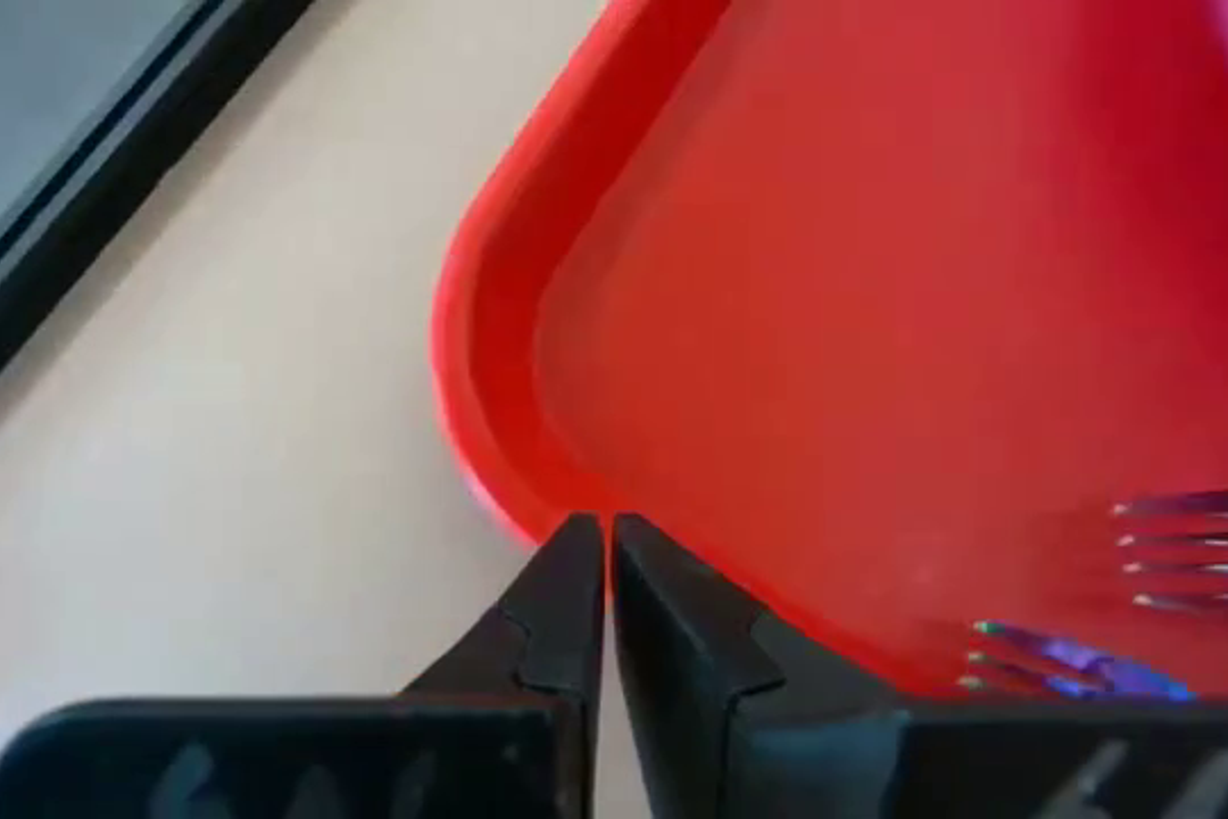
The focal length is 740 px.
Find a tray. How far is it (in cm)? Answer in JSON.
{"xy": [847, 299], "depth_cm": 19.1}
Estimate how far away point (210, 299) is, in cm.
23.7
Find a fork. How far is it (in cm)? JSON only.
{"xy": [1206, 522], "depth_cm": 16.0}
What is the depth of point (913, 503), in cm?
17.4
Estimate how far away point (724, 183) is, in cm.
20.5
